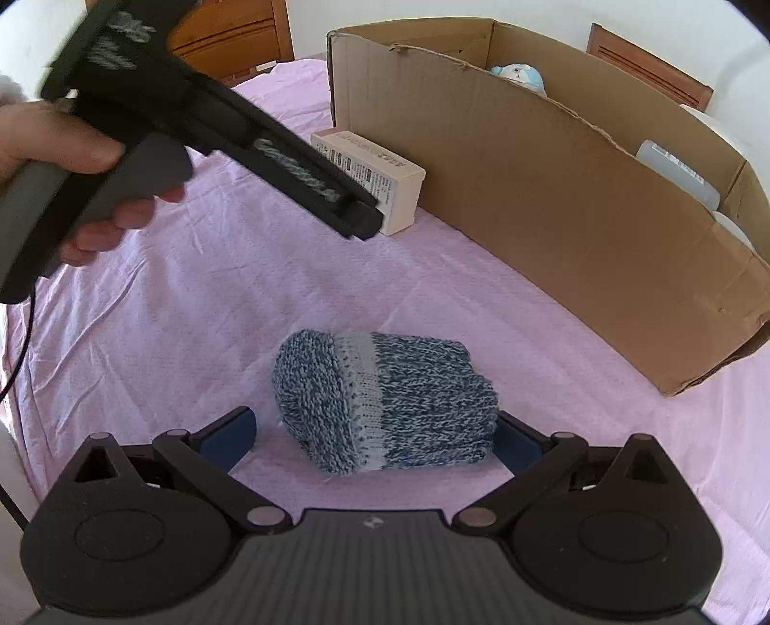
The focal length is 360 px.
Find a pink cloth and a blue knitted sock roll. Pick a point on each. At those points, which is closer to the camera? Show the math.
Pink cloth: at (159, 337), depth ≈ 17.4 cm
Blue knitted sock roll: at (362, 400), depth ≈ 11.3 cm
Comparison: 11.3 < 17.4
Closer: blue knitted sock roll
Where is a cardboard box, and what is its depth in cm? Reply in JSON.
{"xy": [389, 176], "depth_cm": 19.0}
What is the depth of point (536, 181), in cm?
15.3
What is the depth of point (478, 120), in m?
0.153
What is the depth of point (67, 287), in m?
0.191
